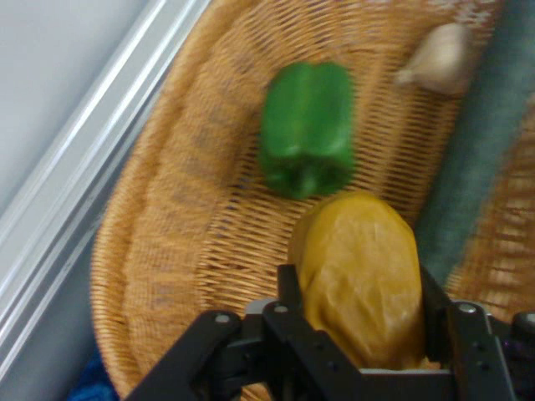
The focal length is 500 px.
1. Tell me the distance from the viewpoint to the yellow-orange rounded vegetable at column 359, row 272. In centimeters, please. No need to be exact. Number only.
16
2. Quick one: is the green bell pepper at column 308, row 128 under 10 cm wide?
yes
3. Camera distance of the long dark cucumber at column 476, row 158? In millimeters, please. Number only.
289
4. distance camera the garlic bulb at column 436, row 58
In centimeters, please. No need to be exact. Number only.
35
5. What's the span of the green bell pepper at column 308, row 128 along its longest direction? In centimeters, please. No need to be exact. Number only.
9
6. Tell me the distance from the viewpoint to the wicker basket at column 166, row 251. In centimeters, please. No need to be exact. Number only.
35
